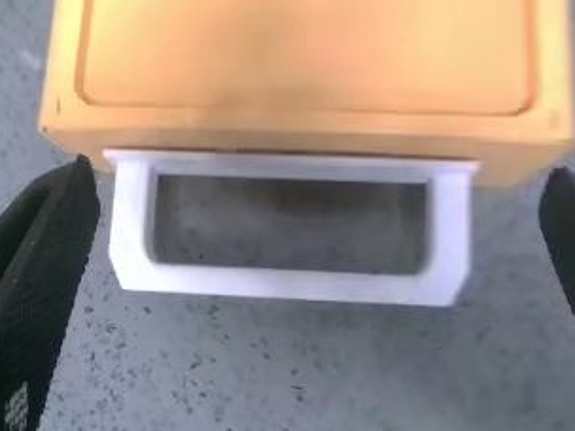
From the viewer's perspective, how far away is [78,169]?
11.5cm

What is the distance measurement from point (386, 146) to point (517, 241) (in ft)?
0.325

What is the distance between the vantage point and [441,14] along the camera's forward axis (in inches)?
9.02

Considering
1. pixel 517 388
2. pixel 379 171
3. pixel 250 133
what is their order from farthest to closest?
pixel 517 388
pixel 379 171
pixel 250 133

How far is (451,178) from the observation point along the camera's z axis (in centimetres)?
24.6

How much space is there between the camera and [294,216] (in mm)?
291

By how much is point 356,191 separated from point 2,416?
0.741ft

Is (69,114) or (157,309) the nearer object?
(69,114)

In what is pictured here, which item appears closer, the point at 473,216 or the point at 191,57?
the point at 191,57

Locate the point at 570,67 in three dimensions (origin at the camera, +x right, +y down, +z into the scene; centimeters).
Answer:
(10.1, -5.3, 22.0)

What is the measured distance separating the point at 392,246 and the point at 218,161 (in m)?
0.093

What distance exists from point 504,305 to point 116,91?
0.192 meters

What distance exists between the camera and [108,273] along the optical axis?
0.290m

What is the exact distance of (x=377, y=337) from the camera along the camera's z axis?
280 mm

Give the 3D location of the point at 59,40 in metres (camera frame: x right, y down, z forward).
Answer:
(-0.087, -0.066, 0.230)

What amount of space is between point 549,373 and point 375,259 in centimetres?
9.1

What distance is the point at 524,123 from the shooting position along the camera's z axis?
0.706 feet

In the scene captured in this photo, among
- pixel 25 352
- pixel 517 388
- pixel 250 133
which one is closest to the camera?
pixel 25 352

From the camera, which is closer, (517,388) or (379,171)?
(379,171)

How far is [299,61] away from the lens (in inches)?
8.94

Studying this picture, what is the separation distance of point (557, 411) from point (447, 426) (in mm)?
49

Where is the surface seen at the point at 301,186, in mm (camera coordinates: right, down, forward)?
(7, -14, 294)

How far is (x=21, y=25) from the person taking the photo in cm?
31.5
